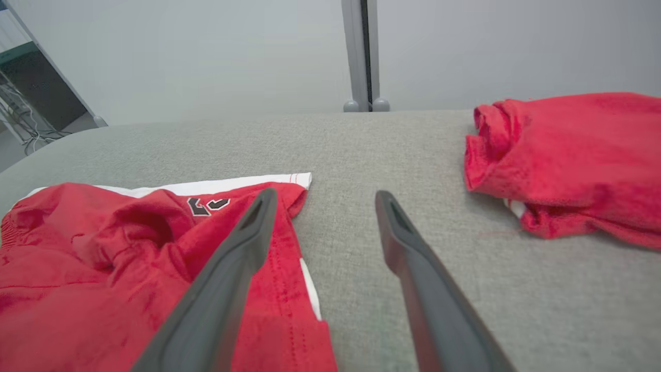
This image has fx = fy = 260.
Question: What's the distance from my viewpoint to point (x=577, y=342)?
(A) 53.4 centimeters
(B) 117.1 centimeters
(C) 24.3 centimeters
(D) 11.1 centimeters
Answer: D

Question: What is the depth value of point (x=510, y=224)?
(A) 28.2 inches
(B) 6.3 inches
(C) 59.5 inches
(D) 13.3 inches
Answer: B

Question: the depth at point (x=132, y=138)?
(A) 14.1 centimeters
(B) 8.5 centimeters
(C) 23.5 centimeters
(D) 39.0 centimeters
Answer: D

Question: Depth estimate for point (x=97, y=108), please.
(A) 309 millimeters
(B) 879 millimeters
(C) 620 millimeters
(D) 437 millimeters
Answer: B

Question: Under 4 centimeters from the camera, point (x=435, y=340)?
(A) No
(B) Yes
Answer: A

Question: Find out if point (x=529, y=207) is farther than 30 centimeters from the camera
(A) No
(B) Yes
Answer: A

